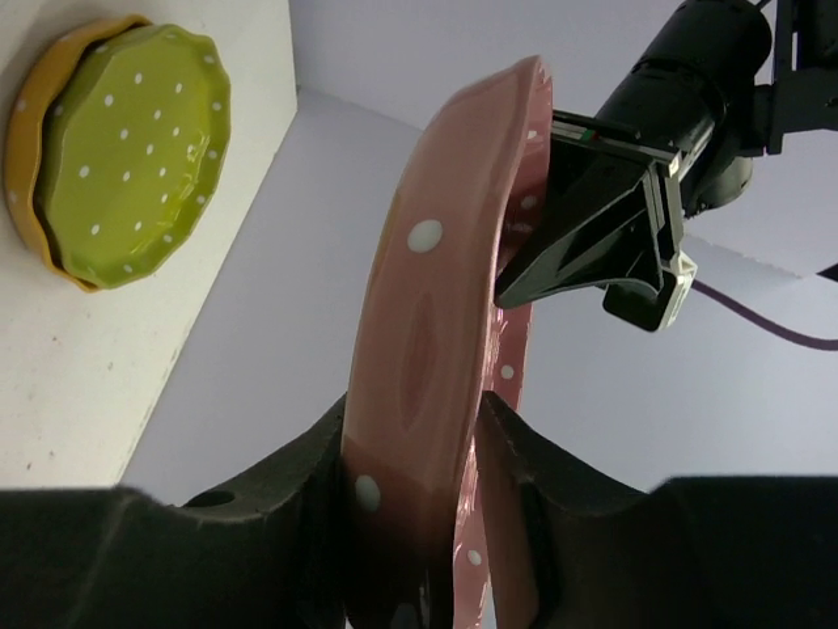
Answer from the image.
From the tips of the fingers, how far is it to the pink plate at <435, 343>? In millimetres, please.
55 mm

